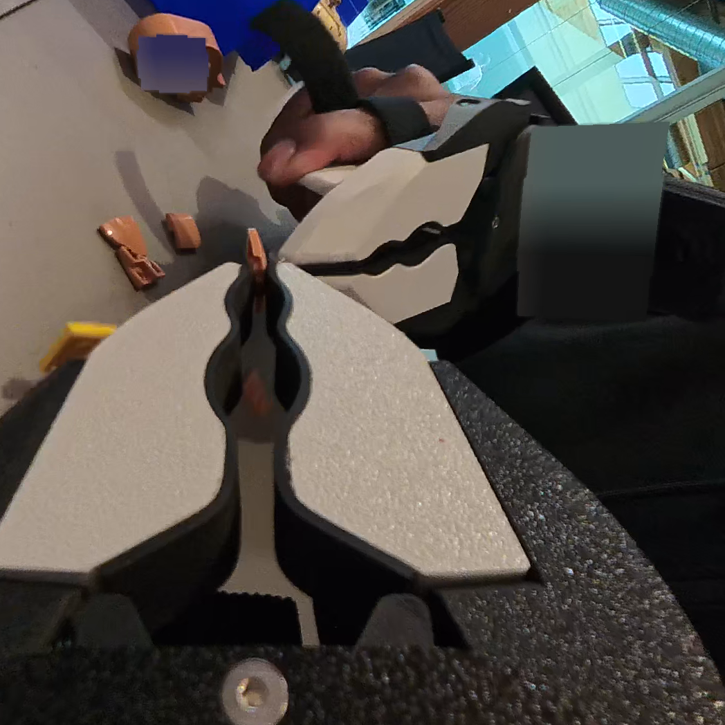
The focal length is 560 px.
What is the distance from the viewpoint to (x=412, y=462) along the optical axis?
8.0 centimetres

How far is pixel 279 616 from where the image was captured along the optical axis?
194mm

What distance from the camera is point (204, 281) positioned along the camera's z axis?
0.111 meters

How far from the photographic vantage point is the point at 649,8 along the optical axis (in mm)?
4439

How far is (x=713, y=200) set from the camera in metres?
0.209

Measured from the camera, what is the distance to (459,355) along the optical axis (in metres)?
0.365

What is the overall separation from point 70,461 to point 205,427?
1.9 centimetres

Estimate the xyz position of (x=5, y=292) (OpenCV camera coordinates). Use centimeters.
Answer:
(-10.1, -2.0, 14.0)

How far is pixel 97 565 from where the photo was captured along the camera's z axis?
0.198 ft

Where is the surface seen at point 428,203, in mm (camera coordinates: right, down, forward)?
(20, -53, 186)

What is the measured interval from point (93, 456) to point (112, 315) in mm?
119

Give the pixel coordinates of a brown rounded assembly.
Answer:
(173, 61)

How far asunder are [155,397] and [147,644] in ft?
0.119

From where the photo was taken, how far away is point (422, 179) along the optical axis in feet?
0.580
